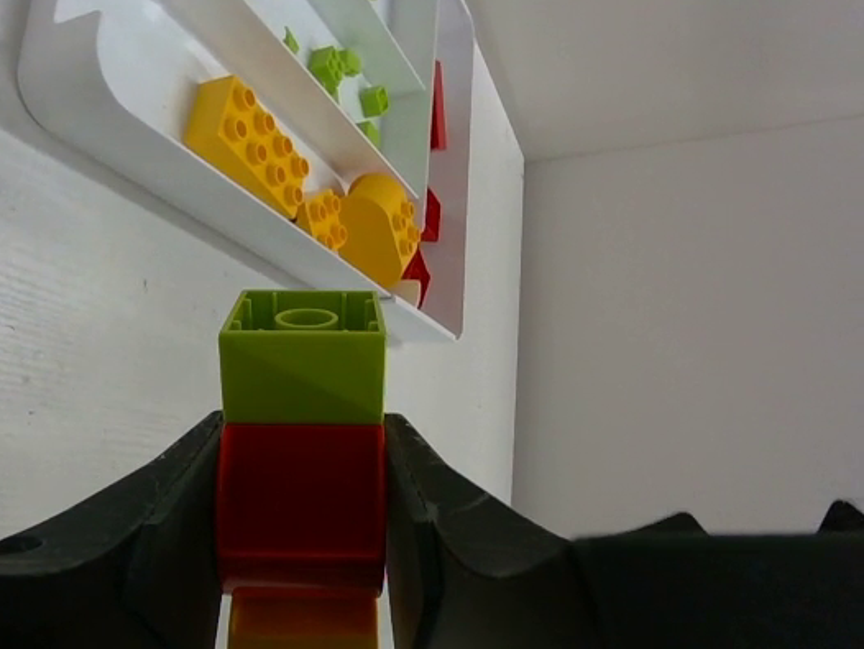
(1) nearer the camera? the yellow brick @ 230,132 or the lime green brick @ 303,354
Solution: The lime green brick.
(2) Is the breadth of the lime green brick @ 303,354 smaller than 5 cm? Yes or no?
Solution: Yes.
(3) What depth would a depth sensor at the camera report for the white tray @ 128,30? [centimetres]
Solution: Roughly 24 cm.
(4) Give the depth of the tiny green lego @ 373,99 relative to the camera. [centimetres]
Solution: Roughly 41 cm.
